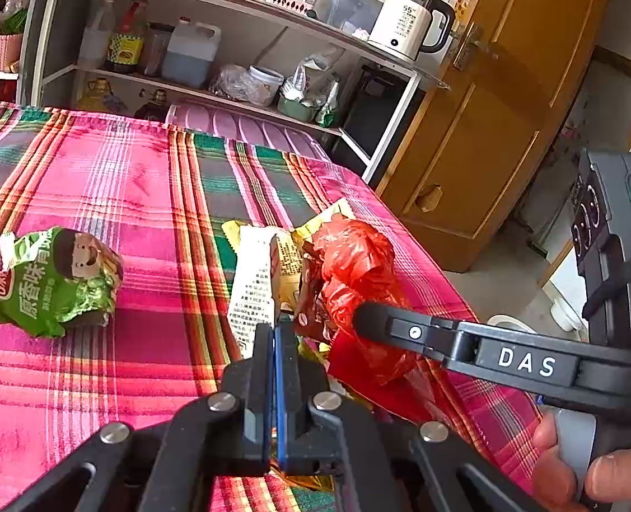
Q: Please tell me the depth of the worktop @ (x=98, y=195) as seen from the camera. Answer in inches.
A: 8.6 inches
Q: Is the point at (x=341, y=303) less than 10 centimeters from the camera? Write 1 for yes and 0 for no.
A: 0
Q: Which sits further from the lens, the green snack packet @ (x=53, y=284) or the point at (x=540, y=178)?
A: the point at (x=540, y=178)
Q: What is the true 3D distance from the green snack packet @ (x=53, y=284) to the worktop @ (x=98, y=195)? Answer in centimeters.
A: 11.3 centimeters
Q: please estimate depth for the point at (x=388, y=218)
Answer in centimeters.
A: 41.5 centimeters
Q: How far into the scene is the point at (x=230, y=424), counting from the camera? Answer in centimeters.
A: 7.3 centimeters
